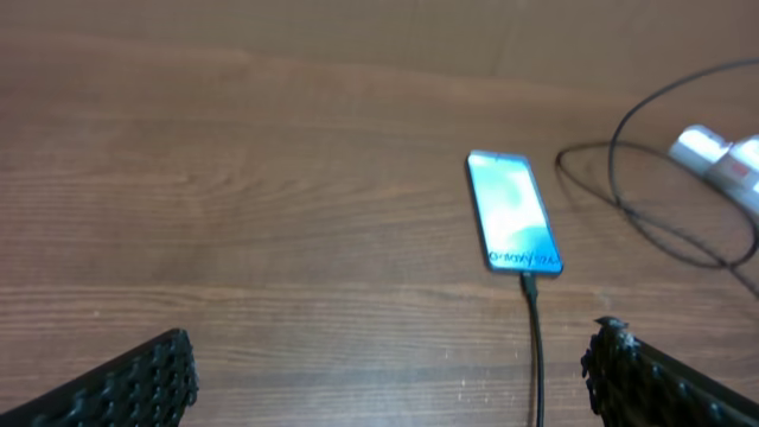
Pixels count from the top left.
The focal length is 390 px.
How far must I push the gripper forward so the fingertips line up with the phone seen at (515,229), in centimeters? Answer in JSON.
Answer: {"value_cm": 27.0}
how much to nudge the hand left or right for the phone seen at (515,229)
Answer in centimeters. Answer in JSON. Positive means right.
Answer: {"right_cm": 13.5}
